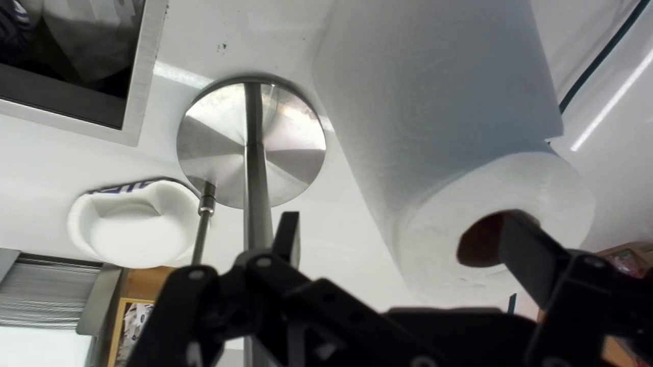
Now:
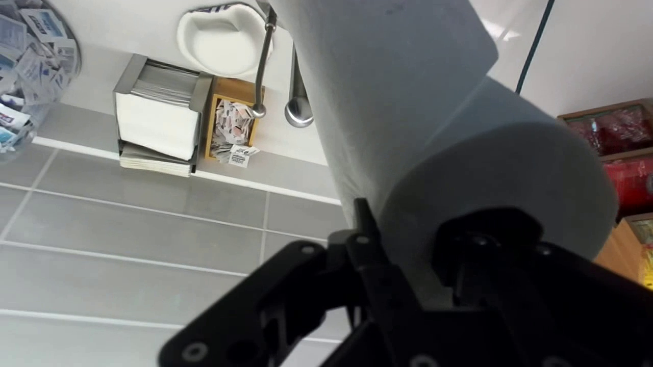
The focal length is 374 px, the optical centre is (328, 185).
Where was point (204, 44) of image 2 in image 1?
[108, 234]
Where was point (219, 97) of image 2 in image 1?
[129, 300]
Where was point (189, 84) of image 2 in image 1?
[83, 286]
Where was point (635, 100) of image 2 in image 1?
[624, 244]
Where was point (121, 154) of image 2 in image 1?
out of view
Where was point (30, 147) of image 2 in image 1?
out of view
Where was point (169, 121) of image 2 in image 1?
[43, 351]
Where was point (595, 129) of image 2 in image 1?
hidden
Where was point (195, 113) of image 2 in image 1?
[85, 337]
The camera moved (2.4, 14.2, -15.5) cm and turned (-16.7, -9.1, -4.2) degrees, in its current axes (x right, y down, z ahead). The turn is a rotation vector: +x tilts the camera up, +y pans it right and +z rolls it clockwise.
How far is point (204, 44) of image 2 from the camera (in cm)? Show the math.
In image 1: (108, 234)
Lens distortion: small
Without the rotation = (108, 234) rotated by (16.7, 9.1, 4.2) degrees = (181, 111)
Parallax in y = 111 - 44 = 67 px
Pixels from centre = 111 - 185 = -74 px
Depth = (focal length * move down - pixels from centre * move ahead) / parallax = (374 * 14.2 - (-74) * (-15.5)) / 67 = (5310.8 - 1147) / 67 = 4163.8 / 67 = 62.1 cm
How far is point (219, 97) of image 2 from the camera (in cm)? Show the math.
In image 1: (129, 300)
Lens distortion: small
Without the rotation = (129, 300) rotated by (16.7, 9.1, 4.2) degrees = (203, 173)
Parallax in y = 173 - 97 = 76 px
Pixels from centre = 173 - 185 = -12 px
Depth = (focal length * move down - pixels from centre * move ahead) / parallax = (374 * 14.2 - (-12) * (-15.5)) / 76 = (5310.8 - 186) / 76 = 5124.8 / 76 = 67.4 cm
